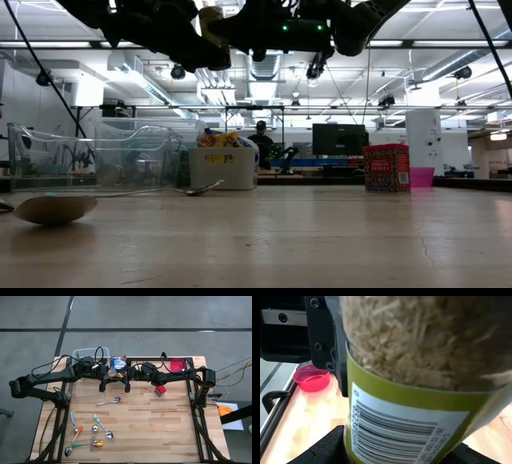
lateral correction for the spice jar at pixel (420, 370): Right by 0.3 cm.
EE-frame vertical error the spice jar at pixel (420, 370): Up by 4.7 cm.
